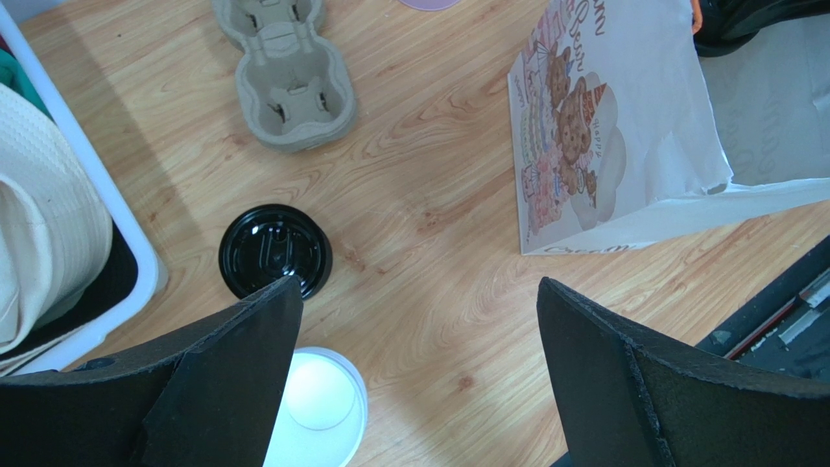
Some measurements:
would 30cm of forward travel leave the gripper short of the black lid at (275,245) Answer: no
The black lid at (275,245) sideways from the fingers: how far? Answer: left by 12.6cm
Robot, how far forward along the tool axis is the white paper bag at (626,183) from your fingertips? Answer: around 9.9cm
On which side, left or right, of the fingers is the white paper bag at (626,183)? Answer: right
